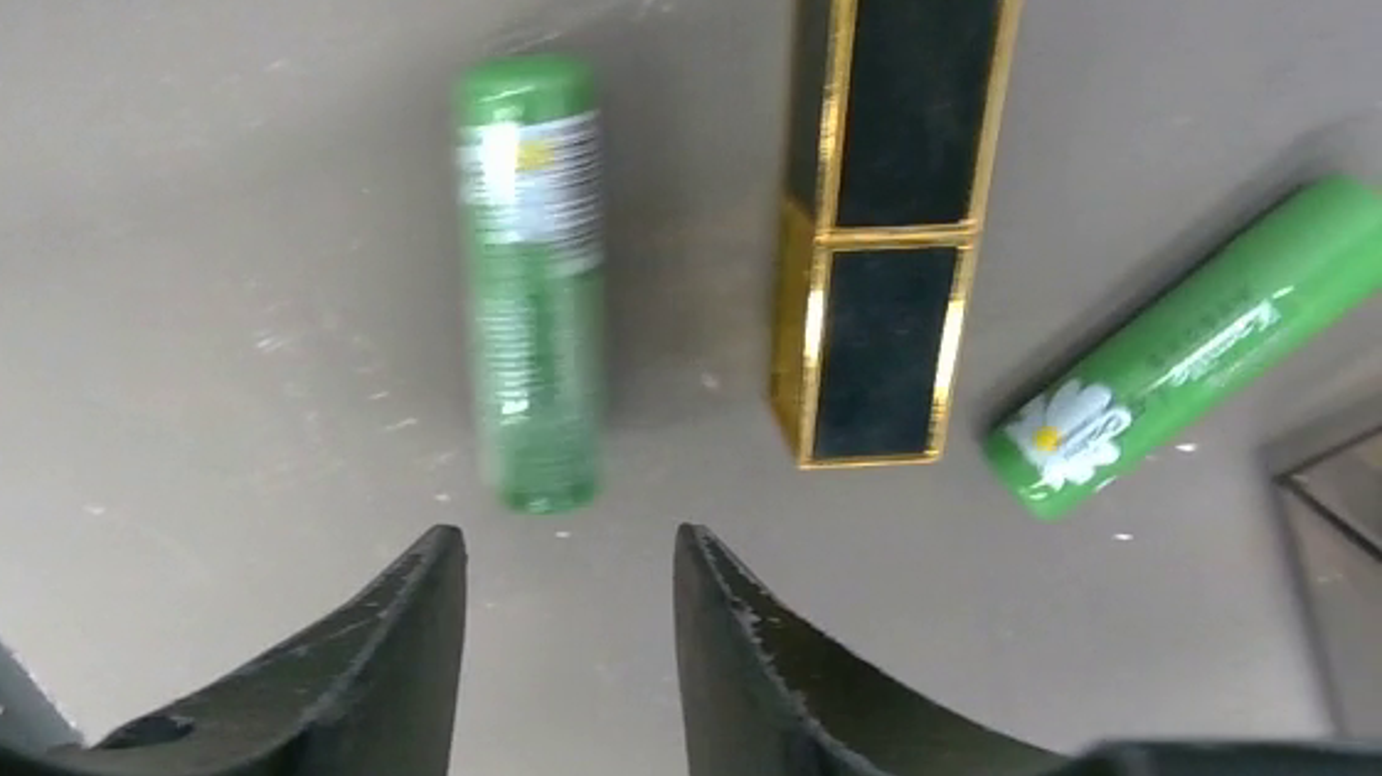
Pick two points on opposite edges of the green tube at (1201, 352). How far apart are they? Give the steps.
True span ≈ 1.9 cm
Opposite edges: (1160, 297), (1230, 392)
Span in pixels = √((1230 − 1160)² + (392 − 297)²) = 118 px
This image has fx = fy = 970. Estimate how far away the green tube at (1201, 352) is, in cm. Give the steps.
Distance from the camera = focal length × true span / span in pixels = 970 × 1.9 / 118 = 15.6 cm
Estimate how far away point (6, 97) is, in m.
0.137
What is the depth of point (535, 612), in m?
0.189
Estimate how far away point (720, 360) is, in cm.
16.5
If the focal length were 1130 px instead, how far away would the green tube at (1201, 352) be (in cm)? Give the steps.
Distance from the camera = focal length × true span / span in pixels = 1130 × 1.9 / 118 = 18.2 cm
